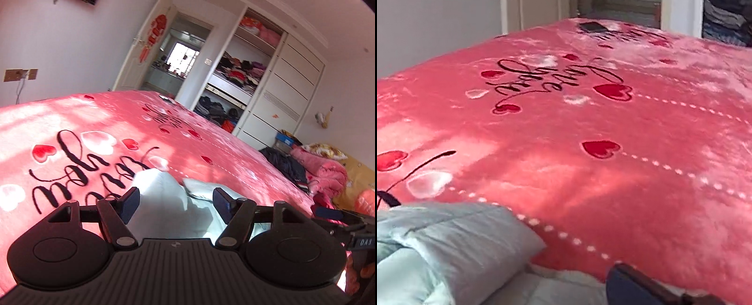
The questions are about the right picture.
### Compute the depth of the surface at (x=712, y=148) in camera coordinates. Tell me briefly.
The depth of the surface at (x=712, y=148) is 58.2 cm.

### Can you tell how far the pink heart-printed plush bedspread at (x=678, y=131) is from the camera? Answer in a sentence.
The estimated depth of the pink heart-printed plush bedspread at (x=678, y=131) from the camera is 62.3 cm.

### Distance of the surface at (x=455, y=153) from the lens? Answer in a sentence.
From the viewpoint of this photo, the surface at (x=455, y=153) is 54.5 cm away.

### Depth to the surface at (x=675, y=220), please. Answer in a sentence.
From the lens, the surface at (x=675, y=220) is about 43.2 cm away.

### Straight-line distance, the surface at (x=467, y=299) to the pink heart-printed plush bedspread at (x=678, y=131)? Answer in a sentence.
The pink heart-printed plush bedspread at (x=678, y=131) lies at a distance from the surface at (x=467, y=299) of about 46.2 cm.

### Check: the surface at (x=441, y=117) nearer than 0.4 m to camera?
No.

